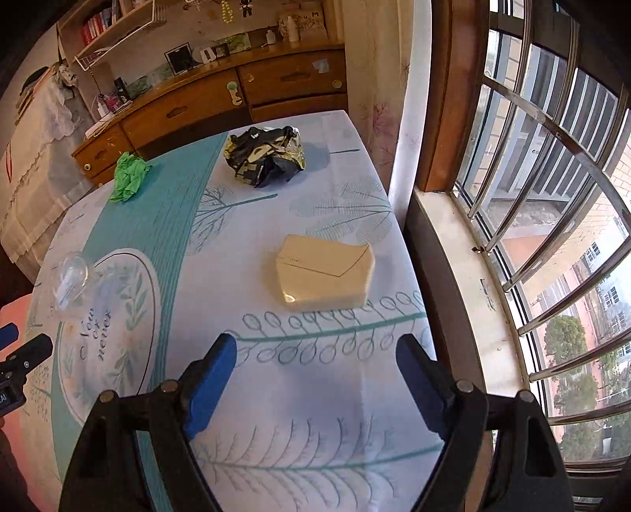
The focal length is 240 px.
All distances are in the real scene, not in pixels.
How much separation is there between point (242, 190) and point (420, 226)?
0.610 meters

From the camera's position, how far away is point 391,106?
0.408 metres

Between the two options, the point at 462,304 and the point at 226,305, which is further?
the point at 462,304

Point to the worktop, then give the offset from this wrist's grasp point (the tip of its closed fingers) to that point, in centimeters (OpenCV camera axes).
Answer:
[245,394], offset (-4.5, 3.9, 0.1)

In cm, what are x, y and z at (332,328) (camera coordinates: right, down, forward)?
(1.0, 3.5, 14.6)

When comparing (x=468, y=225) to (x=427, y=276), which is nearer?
(x=468, y=225)

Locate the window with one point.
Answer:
(552, 197)

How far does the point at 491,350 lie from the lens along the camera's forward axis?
0.418 metres

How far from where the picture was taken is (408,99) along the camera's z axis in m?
0.370

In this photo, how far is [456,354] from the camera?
541mm

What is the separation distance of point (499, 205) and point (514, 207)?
64.5 cm

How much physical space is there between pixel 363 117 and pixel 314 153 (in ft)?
1.451

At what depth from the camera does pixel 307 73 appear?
0.555 meters

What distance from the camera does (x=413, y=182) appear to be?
0.623 m

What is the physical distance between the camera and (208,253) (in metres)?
0.188

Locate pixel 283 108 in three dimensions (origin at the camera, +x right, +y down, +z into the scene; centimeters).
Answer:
(-10.8, -53.5, 65.5)

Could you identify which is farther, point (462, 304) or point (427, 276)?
point (427, 276)

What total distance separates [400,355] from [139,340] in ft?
0.634

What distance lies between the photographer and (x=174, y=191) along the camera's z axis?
9.66 inches
